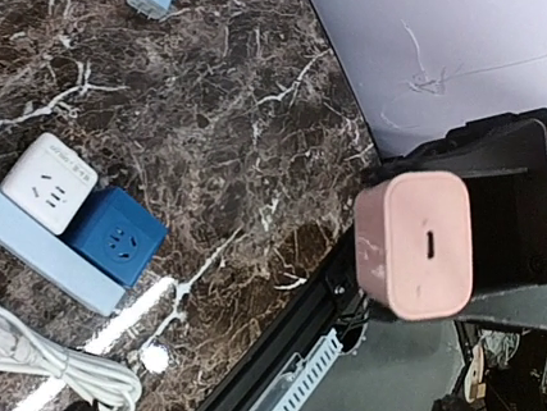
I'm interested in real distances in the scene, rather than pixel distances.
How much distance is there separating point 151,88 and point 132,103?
0.028 meters

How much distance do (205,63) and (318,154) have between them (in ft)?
0.683

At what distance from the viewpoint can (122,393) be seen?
13.77 inches

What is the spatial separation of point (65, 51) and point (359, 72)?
0.499 meters

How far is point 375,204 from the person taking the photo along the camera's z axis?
129mm

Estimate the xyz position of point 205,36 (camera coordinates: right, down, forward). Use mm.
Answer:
(-77, -193, 474)

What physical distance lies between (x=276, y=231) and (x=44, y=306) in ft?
0.937

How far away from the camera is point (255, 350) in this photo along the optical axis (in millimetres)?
492

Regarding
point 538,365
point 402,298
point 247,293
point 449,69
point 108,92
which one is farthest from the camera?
point 538,365

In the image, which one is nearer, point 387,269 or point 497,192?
point 387,269

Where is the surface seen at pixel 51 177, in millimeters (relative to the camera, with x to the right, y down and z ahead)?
(-160, -20, 290)

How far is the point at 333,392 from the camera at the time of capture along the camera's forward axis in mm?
585

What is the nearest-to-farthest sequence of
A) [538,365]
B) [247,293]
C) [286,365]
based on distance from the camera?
[247,293], [286,365], [538,365]

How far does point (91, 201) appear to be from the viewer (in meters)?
0.333

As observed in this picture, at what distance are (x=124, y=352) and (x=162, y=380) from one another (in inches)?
2.06

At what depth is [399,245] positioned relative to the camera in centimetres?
12.2

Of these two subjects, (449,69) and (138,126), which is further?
(449,69)

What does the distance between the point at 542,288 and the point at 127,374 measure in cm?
32.7

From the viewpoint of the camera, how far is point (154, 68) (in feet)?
1.389

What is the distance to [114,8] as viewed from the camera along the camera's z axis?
1.285 feet

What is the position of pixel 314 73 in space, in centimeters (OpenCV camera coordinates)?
(5.9, -18.8, 60.9)

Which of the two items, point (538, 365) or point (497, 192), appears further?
point (538, 365)

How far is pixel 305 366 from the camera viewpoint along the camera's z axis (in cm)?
54.5
